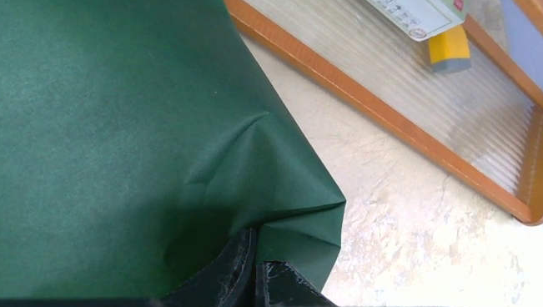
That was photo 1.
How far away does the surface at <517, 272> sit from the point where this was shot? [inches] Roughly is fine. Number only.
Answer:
19
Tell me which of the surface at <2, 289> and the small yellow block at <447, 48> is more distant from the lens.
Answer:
small yellow block at <447, 48>
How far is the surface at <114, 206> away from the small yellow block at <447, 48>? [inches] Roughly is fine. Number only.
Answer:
14
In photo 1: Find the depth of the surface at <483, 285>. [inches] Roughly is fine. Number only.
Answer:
17
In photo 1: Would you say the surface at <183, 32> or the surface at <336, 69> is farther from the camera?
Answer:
surface at <336, 69>
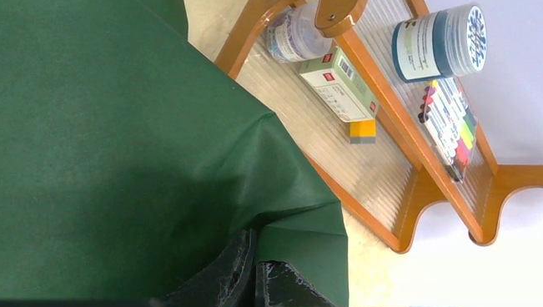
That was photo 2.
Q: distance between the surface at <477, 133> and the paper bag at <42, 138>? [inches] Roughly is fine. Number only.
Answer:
22
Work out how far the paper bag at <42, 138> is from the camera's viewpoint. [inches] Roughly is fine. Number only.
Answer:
6
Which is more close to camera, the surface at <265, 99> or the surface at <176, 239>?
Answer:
surface at <176, 239>
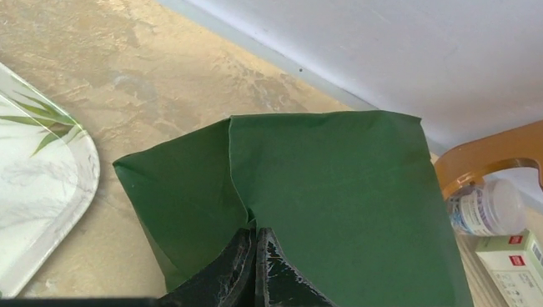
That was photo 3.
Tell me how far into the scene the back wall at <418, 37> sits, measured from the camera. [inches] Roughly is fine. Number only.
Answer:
13
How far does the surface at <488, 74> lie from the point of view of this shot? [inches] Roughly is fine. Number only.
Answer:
14
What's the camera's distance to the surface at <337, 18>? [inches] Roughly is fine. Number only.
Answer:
13
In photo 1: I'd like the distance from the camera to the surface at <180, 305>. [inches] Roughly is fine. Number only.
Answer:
3
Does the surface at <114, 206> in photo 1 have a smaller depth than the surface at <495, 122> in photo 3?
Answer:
Yes
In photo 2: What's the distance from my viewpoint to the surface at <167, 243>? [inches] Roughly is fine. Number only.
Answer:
6
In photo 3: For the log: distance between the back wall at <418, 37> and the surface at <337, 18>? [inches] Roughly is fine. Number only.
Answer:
3
